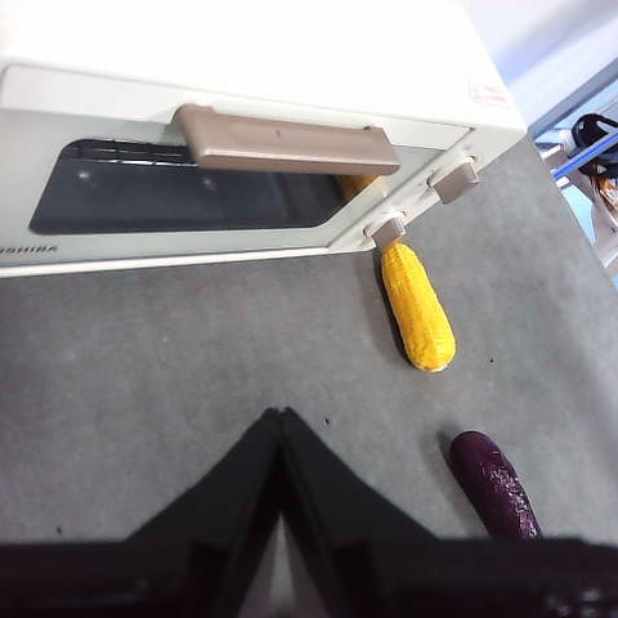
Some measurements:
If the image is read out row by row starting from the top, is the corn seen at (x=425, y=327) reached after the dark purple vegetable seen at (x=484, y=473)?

no

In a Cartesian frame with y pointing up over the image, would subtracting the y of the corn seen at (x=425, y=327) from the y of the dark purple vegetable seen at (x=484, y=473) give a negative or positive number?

negative

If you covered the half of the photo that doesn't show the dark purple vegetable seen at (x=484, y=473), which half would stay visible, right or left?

right

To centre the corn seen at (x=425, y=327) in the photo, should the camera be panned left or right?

right

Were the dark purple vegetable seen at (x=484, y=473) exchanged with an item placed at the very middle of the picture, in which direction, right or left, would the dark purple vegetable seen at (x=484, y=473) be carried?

left

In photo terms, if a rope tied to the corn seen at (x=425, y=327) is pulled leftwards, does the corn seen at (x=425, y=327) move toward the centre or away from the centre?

toward the centre

